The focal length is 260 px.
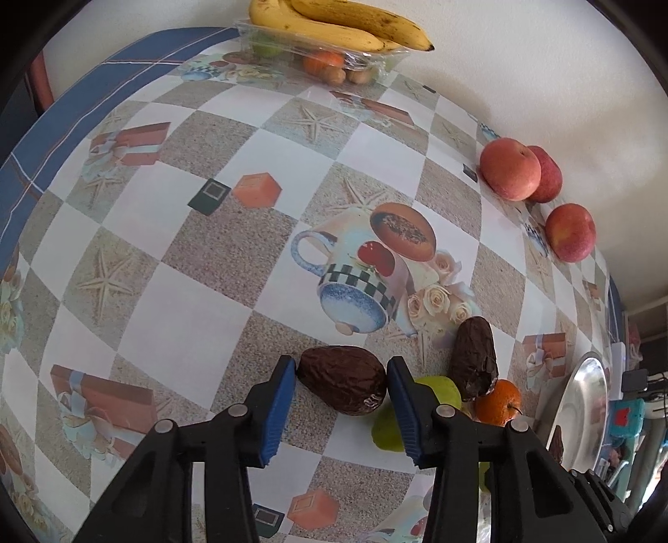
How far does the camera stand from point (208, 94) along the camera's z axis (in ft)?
0.547

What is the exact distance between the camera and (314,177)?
169mm

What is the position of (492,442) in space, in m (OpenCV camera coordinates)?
(0.049, 0.047, 0.061)

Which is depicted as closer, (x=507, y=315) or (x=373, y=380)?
(x=373, y=380)

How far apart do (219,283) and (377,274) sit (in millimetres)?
98

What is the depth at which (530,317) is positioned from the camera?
7.70 inches

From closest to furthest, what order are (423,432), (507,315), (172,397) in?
(423,432), (172,397), (507,315)

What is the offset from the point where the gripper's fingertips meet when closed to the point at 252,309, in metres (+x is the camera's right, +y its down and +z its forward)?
(-0.048, -0.026, 0.008)

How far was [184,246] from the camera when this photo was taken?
0.134 meters

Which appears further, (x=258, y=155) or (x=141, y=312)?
(x=258, y=155)

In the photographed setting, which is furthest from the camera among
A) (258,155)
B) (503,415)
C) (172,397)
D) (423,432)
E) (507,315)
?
(507,315)

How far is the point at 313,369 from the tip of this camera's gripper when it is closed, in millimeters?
15

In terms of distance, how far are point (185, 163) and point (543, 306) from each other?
13.68 inches

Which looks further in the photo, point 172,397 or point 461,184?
point 461,184

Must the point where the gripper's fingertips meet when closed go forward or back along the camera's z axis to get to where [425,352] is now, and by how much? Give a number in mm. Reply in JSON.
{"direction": "forward", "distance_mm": 31}

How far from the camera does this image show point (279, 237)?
15.2 cm

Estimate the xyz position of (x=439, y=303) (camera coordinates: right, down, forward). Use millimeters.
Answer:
(72, 7, 173)

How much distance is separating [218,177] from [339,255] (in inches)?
3.96

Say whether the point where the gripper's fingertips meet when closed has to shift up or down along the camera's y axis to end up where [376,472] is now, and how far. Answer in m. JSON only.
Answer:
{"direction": "down", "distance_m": 0.077}

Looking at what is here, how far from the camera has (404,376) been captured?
0.100 metres

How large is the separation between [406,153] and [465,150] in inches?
4.30

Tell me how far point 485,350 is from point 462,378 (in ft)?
0.073

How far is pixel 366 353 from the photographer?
0.124 meters

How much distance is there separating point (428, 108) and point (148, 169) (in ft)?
1.050

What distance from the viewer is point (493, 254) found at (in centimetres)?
19.7

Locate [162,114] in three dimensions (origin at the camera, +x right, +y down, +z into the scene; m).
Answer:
(-0.160, -0.163, 0.148)

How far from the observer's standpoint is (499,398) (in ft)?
0.460
